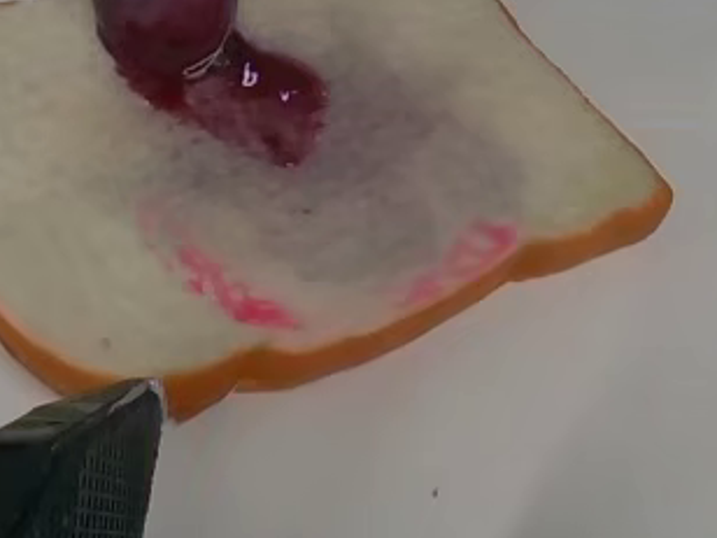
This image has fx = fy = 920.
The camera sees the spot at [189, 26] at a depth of 18cm.
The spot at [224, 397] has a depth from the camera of 16cm.
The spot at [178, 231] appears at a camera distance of 16cm.
